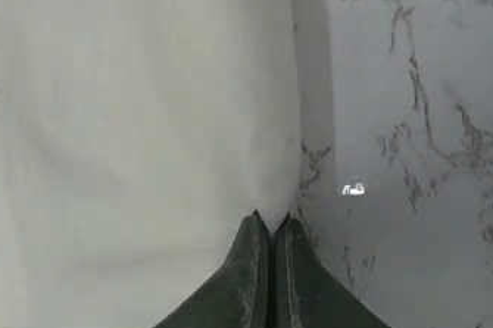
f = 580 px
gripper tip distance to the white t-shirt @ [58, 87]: 0.079 meters
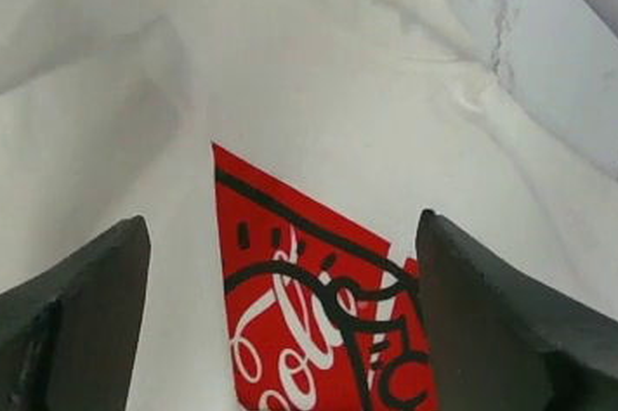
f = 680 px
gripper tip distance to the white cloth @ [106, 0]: 0.199 meters
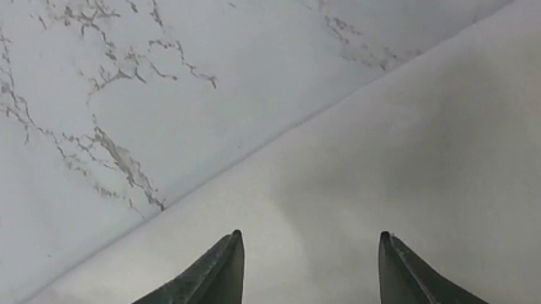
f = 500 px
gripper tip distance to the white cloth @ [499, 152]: 0.066 meters
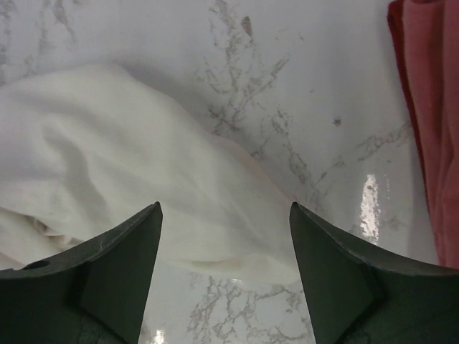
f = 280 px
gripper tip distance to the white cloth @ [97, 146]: 0.128 meters
